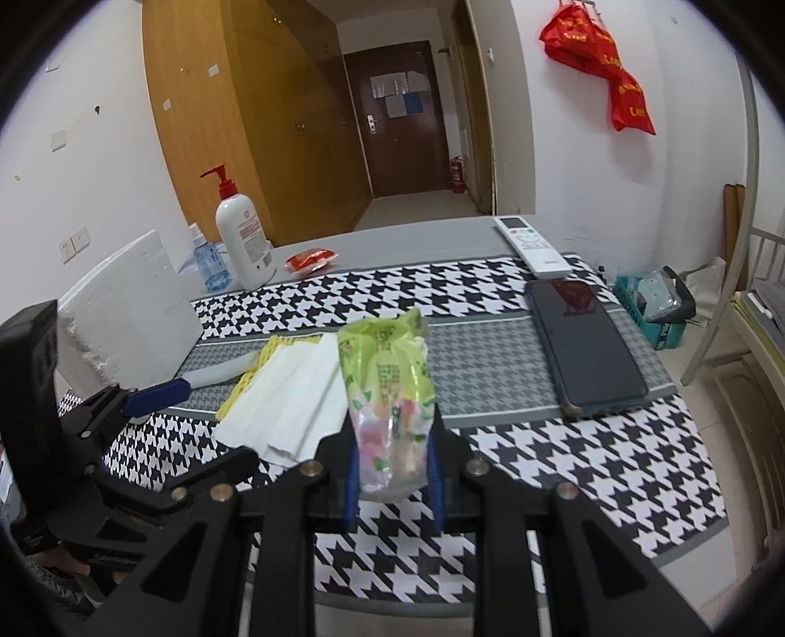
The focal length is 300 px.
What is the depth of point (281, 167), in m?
1.460
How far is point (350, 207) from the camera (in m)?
2.739
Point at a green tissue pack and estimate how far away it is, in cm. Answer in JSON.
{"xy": [388, 387], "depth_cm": 11.0}
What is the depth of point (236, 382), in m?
0.271
